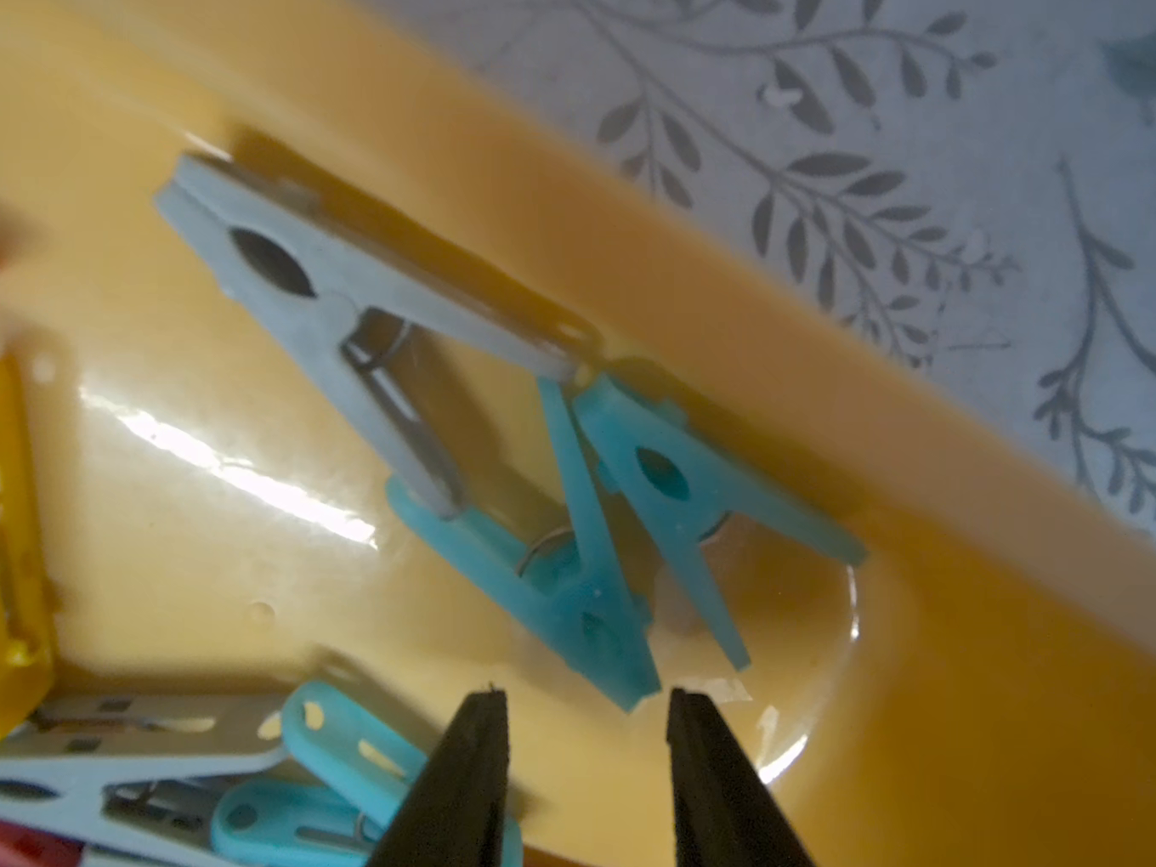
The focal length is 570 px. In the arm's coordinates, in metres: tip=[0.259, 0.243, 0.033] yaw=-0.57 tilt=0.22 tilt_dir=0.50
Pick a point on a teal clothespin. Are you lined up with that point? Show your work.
Teal clothespin: pixel (571, 603)
Spot straight below the gripper: (580, 662)
Gap right in the image ≈ -0.003 m
Gap up in the image ≈ 0.021 m
Image right, in the arm's axes = (cos(yaw), sin(yaw)) = (cos(-0.57), sin(-0.57)) = (0.842, -0.540)
Image up, in the arm's axes = (-sin(yaw), cos(yaw)) = (0.540, 0.842)
Move = gap right × image right + gap up × image up = -0.003 × (0.842, -0.540) + 0.021 × (0.540, 0.842) = (0.009, 0.019) m
Goal = tip + move = (0.259, 0.243) + (0.009, 0.019) = (0.268, 0.262) m
Length of the move = √(0.009² + 0.019²) = 0.021 m
Lined up (within 0.02 m)? 0.021 ≥ 0.02, so no
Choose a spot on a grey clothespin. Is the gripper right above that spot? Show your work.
Grey clothespin: pixel (325, 293)
Spot straight below the gripper: (580, 662)
Gap right in the image ≈ -0.035 m
Gap up in the image ≈ 0.066 m
Image right, in the arm's axes = (cos(yaw), sin(yaw)) = (cos(-0.57), sin(-0.57)) = (0.842, -0.540)
Image up, in the arm's axes = (-sin(yaw), cos(yaw)) = (0.540, 0.842)
Move = gap right × image right + gap up × image up = -0.035 × (0.842, -0.540) + 0.066 × (0.540, 0.842) = (0.006, 0.074) m
Goal = tip + move = (0.259, 0.243) + (0.006, 0.074) = (0.265, 0.317) m
Length of the move = √(0.006² + 0.074²) = 0.074 m
Lined up (within 0.02 m)? 0.074 ≥ 0.02, so no
